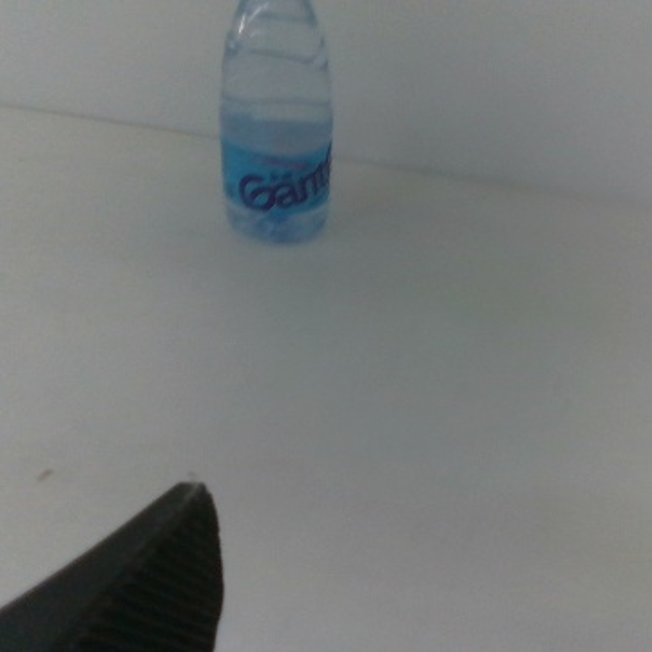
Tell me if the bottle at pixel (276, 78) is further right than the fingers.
no
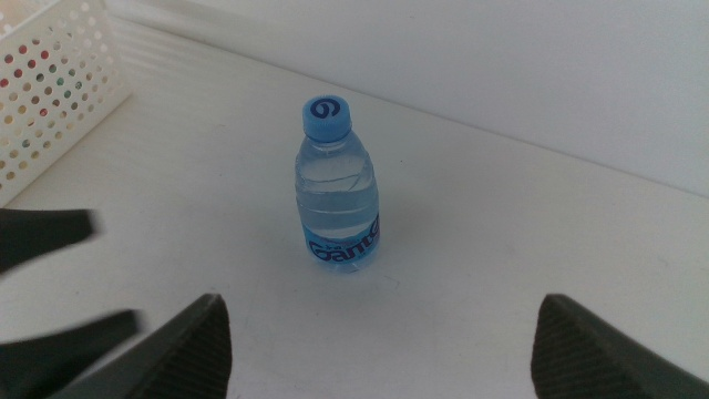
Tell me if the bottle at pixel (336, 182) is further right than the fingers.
no
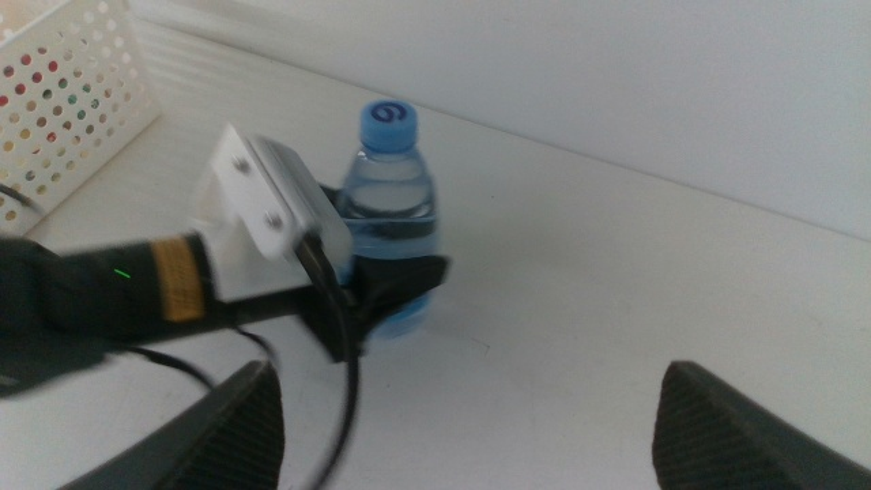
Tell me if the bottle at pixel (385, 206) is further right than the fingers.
no
